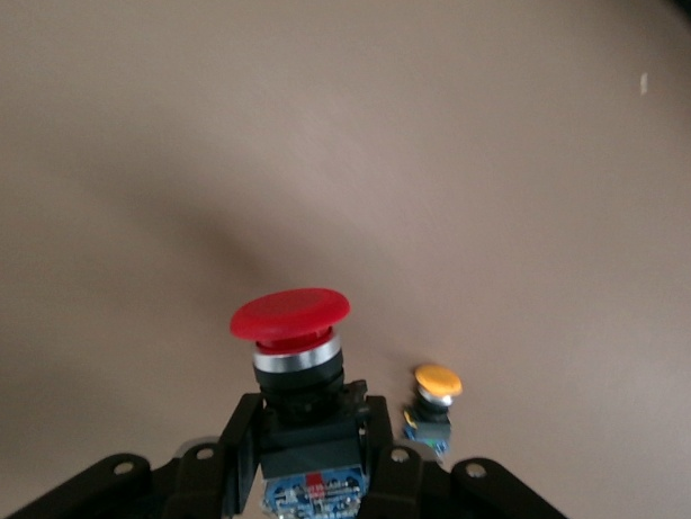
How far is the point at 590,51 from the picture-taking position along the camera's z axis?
0.35m

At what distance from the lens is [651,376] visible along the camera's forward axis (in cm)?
42.3

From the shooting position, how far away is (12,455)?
1.168 ft

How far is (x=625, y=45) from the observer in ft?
1.18

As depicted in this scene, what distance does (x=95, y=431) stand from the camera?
362 mm

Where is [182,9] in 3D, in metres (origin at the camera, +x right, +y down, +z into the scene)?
(-0.117, -0.180, 0.311)

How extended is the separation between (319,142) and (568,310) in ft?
0.89

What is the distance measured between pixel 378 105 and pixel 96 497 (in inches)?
12.23

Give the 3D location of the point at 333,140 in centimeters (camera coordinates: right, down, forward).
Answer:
(-0.9, -9.3, 34.2)

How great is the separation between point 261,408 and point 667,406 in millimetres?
461

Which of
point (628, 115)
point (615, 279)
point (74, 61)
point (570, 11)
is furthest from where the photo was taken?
point (615, 279)

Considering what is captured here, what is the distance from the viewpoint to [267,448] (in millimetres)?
139

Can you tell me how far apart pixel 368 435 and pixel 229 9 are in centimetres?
31.3

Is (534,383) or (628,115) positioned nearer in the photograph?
(628,115)

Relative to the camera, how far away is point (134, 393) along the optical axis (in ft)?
1.18

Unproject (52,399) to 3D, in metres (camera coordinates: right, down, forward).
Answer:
(-0.240, 0.114, 0.351)

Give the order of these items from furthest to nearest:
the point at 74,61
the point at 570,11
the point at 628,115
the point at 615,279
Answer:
the point at 615,279 → the point at 628,115 → the point at 570,11 → the point at 74,61

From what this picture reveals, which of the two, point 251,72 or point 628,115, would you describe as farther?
point 628,115

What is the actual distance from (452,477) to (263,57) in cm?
31.0

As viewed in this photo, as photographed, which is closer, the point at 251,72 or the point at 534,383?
the point at 251,72

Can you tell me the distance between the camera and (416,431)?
37.1 cm

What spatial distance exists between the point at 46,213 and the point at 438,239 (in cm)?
30.7

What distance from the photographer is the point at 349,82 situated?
1.100 ft
